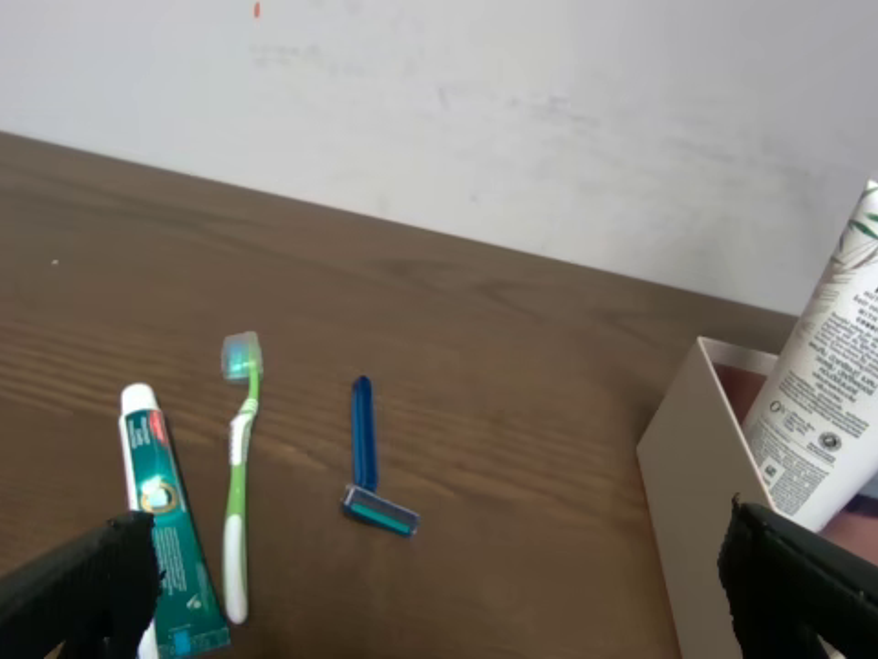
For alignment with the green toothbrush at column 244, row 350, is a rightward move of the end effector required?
no
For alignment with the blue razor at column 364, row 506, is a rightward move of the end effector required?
no
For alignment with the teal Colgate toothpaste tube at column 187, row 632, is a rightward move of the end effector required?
no
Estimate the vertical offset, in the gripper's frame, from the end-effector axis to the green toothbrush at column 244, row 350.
It's 4.0 in down.
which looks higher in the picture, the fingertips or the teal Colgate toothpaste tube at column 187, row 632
In the picture, the fingertips appear higher than the teal Colgate toothpaste tube at column 187, row 632.
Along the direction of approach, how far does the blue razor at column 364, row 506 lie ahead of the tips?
Around 6.2 in forward.
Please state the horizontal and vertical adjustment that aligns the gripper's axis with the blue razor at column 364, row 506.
Move the gripper 1.3 in left and 5.5 in down.
